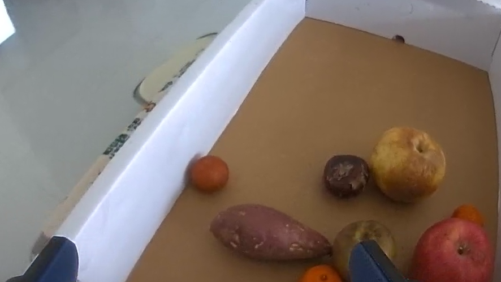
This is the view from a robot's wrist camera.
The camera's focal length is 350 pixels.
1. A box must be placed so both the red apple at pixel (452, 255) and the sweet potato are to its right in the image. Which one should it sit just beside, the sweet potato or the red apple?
the sweet potato
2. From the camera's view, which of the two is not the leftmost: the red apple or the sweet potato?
the red apple
